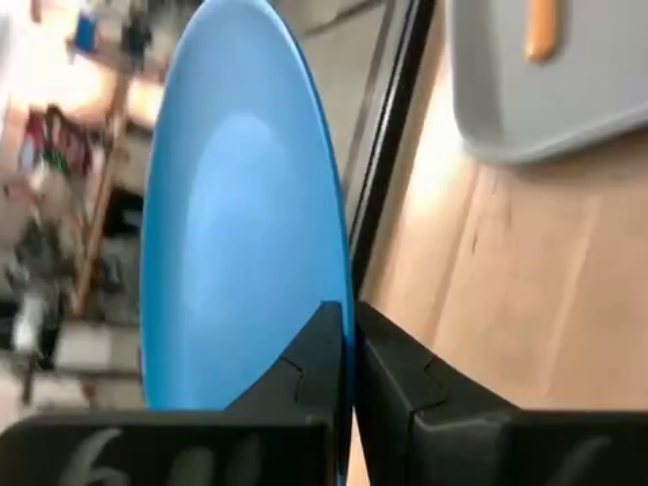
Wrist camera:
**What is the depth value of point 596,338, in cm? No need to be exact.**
24 cm

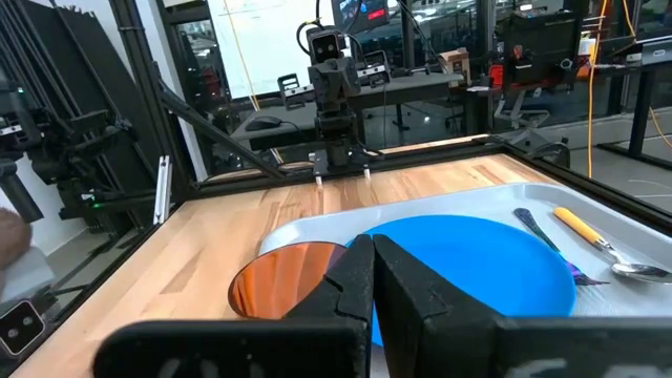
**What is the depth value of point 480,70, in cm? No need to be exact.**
270 cm

